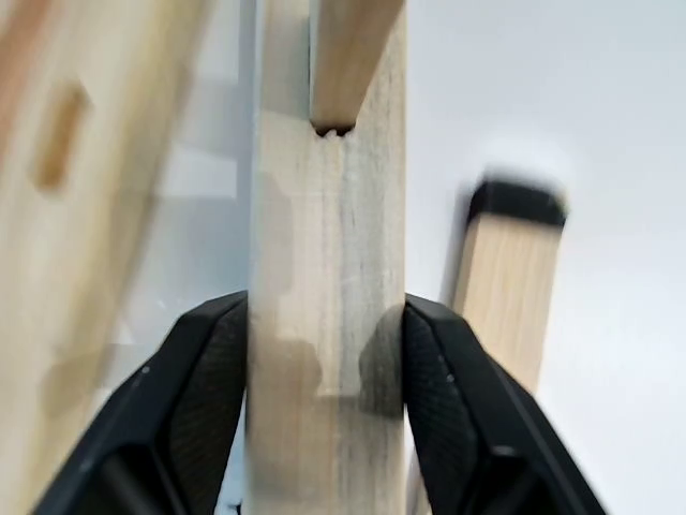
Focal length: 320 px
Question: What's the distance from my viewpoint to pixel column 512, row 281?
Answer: 105 mm

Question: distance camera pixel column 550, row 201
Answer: 105 mm

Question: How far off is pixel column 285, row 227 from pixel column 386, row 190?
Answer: 29 mm

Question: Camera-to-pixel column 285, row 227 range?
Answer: 86 mm

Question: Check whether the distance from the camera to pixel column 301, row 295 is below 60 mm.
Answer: no

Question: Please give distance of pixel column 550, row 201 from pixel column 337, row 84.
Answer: 77 mm

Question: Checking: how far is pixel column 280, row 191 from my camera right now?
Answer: 87 mm

